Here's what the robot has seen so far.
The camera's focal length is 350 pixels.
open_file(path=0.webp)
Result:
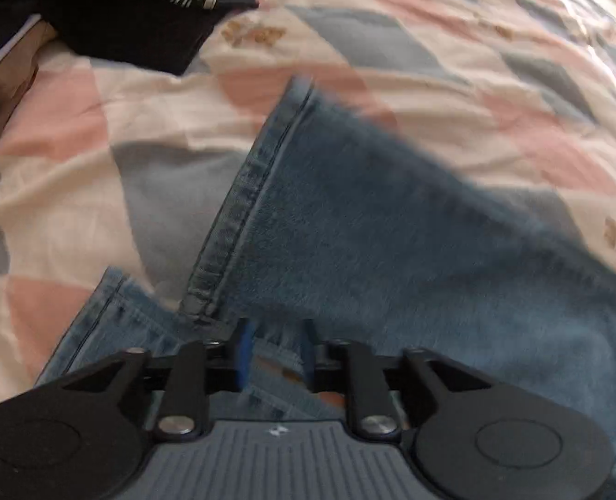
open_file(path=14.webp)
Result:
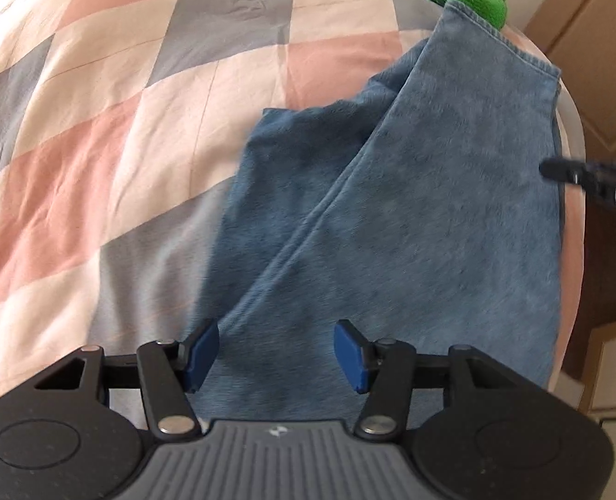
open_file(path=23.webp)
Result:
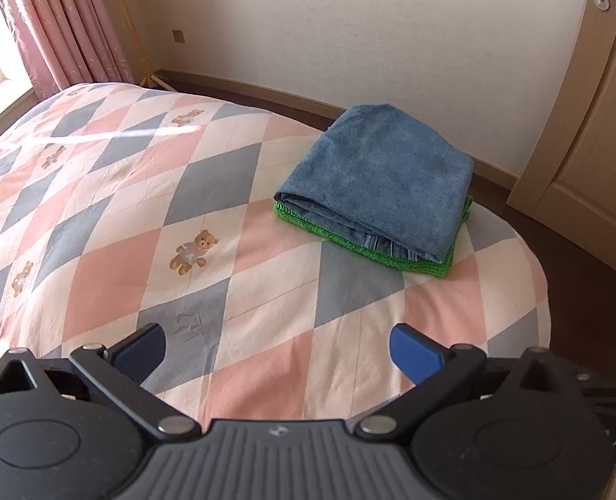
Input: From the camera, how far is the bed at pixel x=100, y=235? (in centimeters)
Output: About 47.0 cm.
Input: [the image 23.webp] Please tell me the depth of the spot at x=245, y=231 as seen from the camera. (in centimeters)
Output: About 51.4 cm.
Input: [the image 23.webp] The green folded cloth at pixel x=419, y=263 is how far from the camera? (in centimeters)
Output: About 46.9 cm.
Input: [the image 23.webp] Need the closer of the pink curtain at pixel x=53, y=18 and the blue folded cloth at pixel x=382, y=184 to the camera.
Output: The blue folded cloth.
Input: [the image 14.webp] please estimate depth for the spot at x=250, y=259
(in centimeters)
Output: About 18.4 cm.
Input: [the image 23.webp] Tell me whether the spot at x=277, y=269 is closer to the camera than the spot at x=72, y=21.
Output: Yes.
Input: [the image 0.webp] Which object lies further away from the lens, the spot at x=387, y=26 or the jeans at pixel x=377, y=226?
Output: The spot at x=387, y=26.
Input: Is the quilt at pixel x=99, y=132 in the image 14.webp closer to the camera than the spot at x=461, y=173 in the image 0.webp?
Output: Yes.
